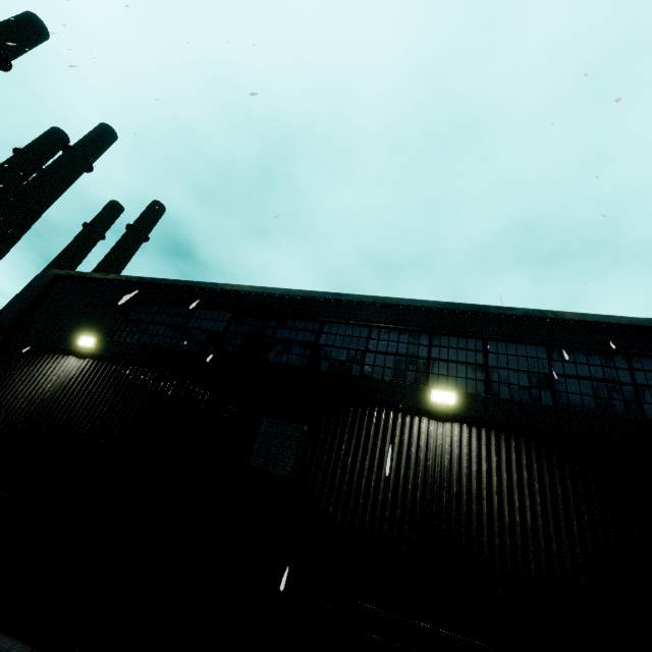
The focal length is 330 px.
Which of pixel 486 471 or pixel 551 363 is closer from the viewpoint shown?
pixel 486 471

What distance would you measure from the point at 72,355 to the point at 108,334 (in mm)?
1039

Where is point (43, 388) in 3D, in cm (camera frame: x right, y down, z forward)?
(-745, 165, 859)

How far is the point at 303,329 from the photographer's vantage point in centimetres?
847

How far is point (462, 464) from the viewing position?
6.00m

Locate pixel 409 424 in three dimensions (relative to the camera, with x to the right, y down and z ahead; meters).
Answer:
(1.67, 1.98, 6.55)

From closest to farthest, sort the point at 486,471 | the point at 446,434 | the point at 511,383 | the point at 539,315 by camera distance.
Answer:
the point at 486,471, the point at 446,434, the point at 511,383, the point at 539,315

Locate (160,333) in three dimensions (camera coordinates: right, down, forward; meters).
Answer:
(-4.67, 0.22, 9.20)

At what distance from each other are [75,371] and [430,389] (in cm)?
910

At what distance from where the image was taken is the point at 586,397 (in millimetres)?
6426

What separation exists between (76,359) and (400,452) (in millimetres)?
8869

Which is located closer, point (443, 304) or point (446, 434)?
point (446, 434)

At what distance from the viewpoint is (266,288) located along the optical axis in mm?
9094

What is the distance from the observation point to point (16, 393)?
864 cm

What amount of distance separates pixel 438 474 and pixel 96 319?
33.2 ft

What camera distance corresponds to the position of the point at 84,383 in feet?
27.8

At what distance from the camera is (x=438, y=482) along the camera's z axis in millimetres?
5898

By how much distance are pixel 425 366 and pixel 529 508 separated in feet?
10.2

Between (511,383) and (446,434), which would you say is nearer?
(446,434)

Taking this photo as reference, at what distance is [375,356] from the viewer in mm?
7699

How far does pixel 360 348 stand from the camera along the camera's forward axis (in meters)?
7.88

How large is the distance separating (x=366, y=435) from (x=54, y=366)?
8691 mm

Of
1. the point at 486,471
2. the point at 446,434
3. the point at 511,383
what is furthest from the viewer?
the point at 511,383
